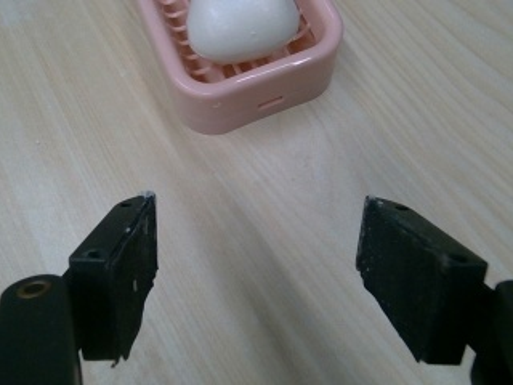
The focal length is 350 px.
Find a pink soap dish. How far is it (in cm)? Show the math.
Position in the image: (225, 95)
Edge pixels: (164, 67), (332, 67)
Size in pixels = 332 - 164 = 168 px
Physical size ≈ 7.9 cm
Distance = focal length · physical size / size in pixels = 350 · 7.9 / 168 = 16.5 cm
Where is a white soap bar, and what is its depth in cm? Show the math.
Position in the image: (239, 29)
Edge pixels: (188, 32), (295, 32)
Size in pixels = 295 - 188 = 107 px
Physical size ≈ 4.8 cm
Distance = focal length · physical size / size in pixels = 350 · 4.8 / 107 = 15.7 cm
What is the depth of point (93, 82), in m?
0.194
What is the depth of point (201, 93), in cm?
15.1
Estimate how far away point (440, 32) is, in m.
0.192
